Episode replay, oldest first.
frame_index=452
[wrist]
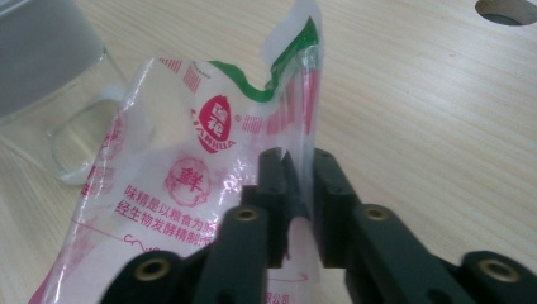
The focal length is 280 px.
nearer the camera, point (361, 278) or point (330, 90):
point (361, 278)
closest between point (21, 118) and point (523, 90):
point (21, 118)
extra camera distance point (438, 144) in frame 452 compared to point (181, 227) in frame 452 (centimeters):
3.5
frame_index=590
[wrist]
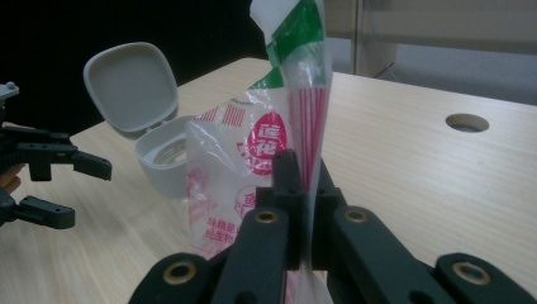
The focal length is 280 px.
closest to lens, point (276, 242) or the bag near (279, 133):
point (276, 242)
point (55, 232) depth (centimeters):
32.6
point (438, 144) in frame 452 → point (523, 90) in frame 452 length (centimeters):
8.2
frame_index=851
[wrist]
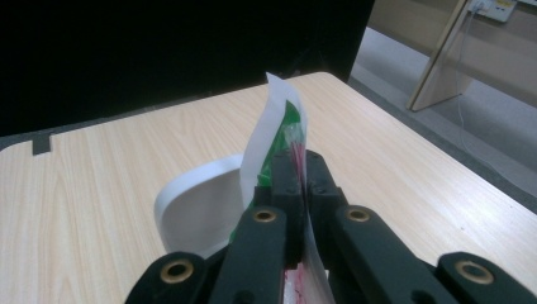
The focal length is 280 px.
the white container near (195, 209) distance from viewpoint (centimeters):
14.8
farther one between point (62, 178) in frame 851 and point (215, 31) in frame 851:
point (215, 31) in frame 851
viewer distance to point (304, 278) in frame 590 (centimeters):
8.1
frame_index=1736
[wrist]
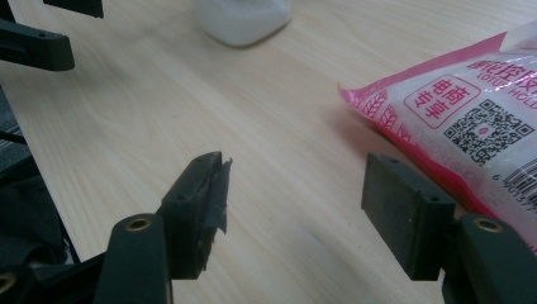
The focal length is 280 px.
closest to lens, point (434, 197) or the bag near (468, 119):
point (434, 197)
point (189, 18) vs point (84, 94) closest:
point (84, 94)
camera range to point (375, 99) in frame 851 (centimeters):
181.0
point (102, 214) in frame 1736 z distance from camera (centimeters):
15.8
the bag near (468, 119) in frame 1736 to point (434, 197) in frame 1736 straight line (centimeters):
7.1
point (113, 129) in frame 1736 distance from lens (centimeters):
19.6
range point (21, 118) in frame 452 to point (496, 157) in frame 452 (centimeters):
26.1
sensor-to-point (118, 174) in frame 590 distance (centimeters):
40.0
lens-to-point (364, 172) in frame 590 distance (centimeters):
32.5
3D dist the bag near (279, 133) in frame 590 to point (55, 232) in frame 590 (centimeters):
33.6
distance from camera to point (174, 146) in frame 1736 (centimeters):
18.1
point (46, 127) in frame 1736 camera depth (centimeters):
20.5
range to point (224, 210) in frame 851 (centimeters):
16.6
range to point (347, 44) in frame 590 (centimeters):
227.8
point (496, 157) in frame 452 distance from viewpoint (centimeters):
16.5
